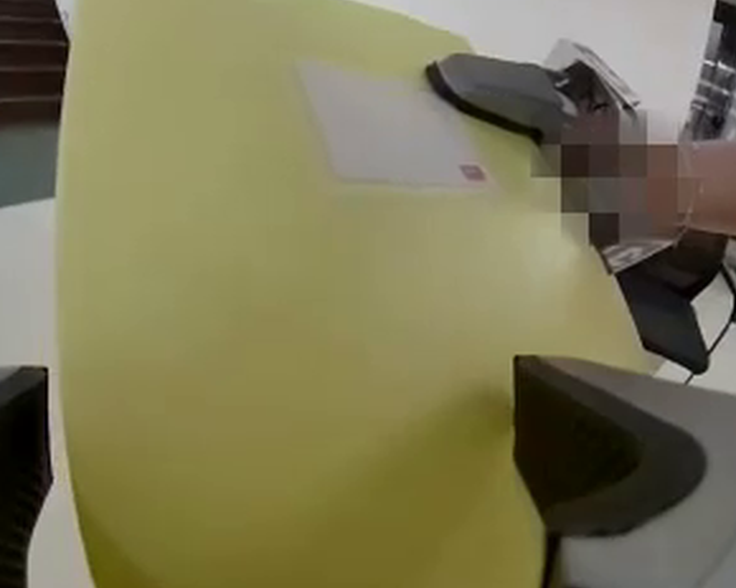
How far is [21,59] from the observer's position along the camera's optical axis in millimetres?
1483

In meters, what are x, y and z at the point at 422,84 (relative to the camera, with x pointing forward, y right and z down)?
(0.167, 0.030, -0.098)

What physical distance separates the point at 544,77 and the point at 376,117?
127 millimetres

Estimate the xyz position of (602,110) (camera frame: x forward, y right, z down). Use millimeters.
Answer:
(199, 145, -99)

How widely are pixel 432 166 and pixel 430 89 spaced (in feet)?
0.17

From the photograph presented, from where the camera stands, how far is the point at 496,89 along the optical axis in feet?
0.58

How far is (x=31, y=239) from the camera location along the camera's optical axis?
0.28 meters

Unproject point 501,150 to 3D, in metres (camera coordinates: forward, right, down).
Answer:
(0.183, 0.069, -0.068)

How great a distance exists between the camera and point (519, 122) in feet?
0.65

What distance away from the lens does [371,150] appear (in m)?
0.13

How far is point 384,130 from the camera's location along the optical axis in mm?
139

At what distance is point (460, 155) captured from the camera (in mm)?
162

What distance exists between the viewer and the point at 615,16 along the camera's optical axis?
58.00 inches

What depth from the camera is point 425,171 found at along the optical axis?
5.70 inches
